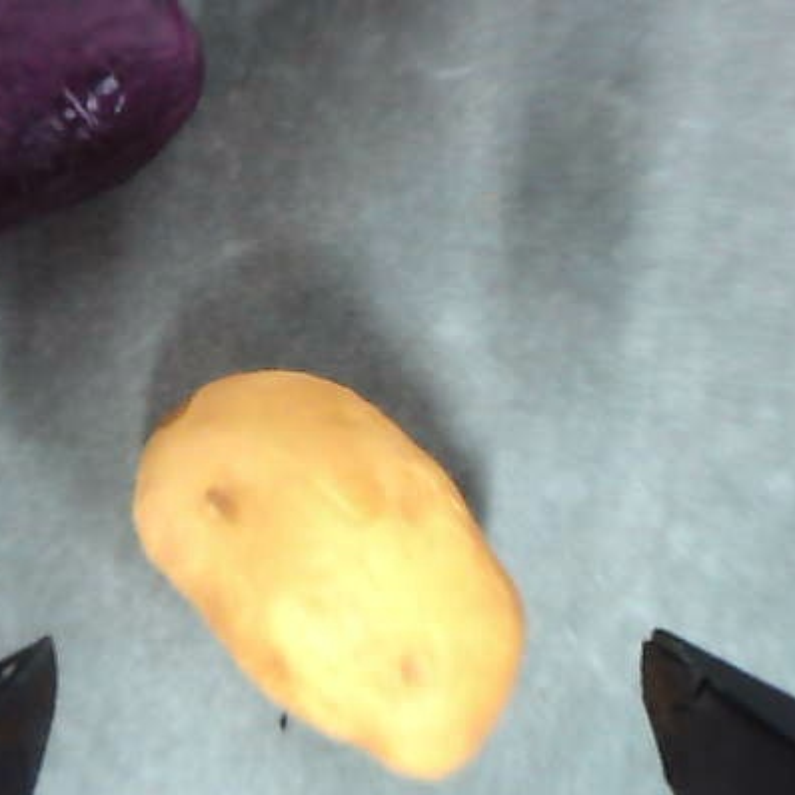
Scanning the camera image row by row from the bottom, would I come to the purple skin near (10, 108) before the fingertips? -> No.
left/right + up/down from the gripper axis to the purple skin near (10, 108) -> Left: 0.059 m / up: 0.077 m.
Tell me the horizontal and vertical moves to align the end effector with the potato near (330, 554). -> Left: 0.004 m / up: 0.001 m.
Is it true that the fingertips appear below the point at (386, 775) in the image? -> No.
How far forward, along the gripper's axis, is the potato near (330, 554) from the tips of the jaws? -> Approx. 0.035 m.
